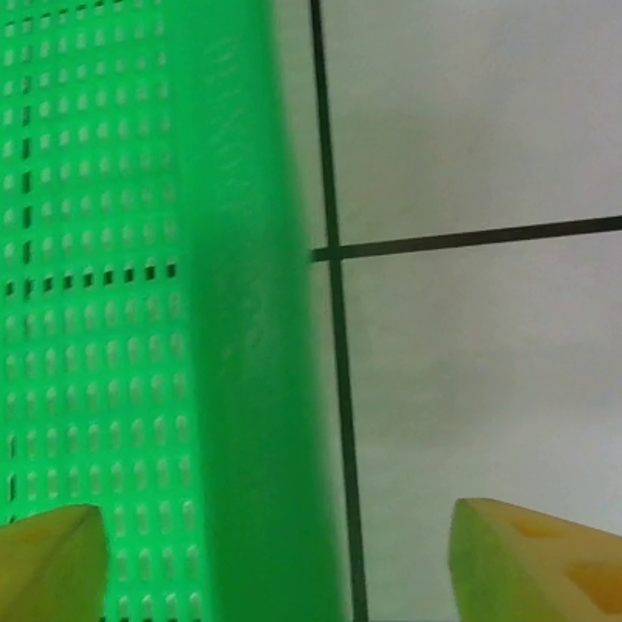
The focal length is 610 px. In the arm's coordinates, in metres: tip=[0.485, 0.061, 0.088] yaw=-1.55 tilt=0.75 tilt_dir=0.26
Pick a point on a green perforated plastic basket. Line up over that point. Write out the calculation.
Green perforated plastic basket: at (39, 279)
Going straight down, the gripper lands at: (333, 505)
Gap right in the image ≈ -0.088 m
Gap up in the image ≈ 0.068 m
Image right, in the arm's axes = (cos(yaw), sin(yaw)) = (cos(-1.55), sin(-1.55)) = (0.021, -1.000)
Image up, in the arm's axes = (-sin(yaw), cos(yaw)) = (1.000, 0.021)
Move = gap right × image right + gap up × image up = -0.088 × (0.021, -1.000) + 0.068 × (1.000, 0.021) = (0.066, 0.089) m
Target = tip + move = (0.485, 0.061) + (0.066, 0.089) = (0.551, 0.150) m
Length of the move = √(0.066² + 0.089²) = 0.111 m
Already lined up (within 0.02 m)? 0.111 ≥ 0.02, so no
